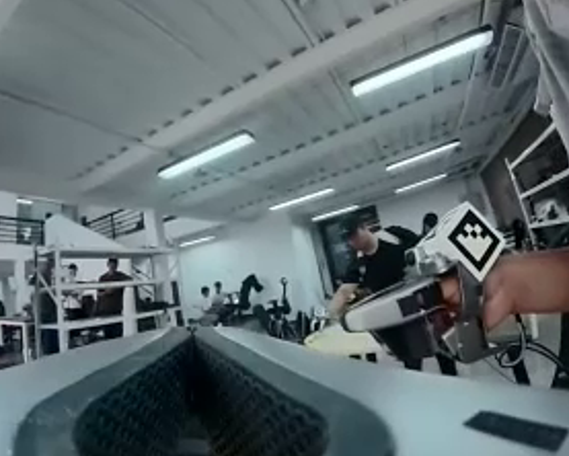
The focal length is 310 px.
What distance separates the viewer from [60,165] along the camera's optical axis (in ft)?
9.484

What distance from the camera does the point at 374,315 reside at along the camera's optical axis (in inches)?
12.36

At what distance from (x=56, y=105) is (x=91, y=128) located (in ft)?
1.628

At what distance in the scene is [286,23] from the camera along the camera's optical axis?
193.0 centimetres

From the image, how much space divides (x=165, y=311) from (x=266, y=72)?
10.566ft

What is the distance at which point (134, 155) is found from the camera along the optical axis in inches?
116.93

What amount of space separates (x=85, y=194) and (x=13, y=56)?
242.1 cm

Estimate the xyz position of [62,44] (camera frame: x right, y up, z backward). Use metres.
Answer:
(-1.355, 1.168, -1.396)

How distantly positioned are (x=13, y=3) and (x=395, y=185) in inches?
200.45

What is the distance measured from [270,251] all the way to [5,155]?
3799mm

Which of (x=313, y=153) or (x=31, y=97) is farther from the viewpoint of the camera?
(x=313, y=153)

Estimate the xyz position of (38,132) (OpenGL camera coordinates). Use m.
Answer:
(-2.249, 0.851, -2.165)

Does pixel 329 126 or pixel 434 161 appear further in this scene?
pixel 434 161

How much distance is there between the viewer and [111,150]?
2940 mm

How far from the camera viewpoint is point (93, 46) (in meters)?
1.517

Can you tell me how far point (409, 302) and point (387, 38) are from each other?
2445 mm

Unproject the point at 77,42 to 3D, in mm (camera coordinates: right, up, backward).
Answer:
(-1263, 1183, -1432)

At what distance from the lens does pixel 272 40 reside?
6.712 ft

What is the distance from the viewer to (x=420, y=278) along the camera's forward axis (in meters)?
0.334

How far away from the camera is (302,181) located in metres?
4.804

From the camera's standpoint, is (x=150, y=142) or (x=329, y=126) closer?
(x=150, y=142)

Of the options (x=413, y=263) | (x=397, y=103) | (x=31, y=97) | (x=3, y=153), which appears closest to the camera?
(x=413, y=263)

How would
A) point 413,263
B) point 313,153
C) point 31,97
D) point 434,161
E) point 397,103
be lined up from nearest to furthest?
point 413,263 → point 31,97 → point 397,103 → point 313,153 → point 434,161
